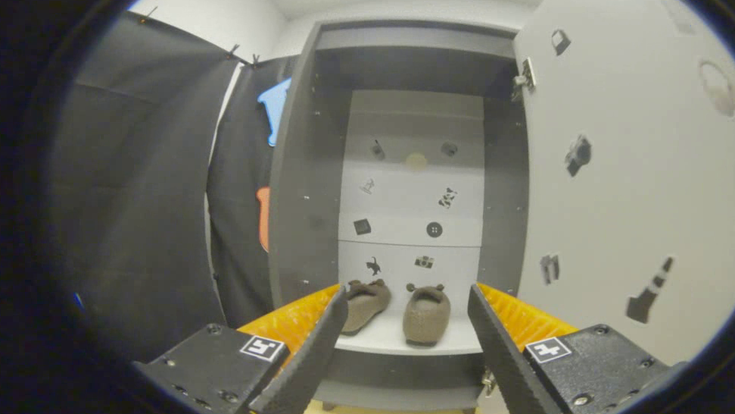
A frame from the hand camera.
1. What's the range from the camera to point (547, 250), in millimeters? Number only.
230
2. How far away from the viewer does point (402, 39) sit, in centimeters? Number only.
32.6
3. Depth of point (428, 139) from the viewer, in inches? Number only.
21.9
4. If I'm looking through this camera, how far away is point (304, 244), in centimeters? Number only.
41.2
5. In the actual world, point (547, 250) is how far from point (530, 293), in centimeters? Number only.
7.8
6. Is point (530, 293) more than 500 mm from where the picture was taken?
No.
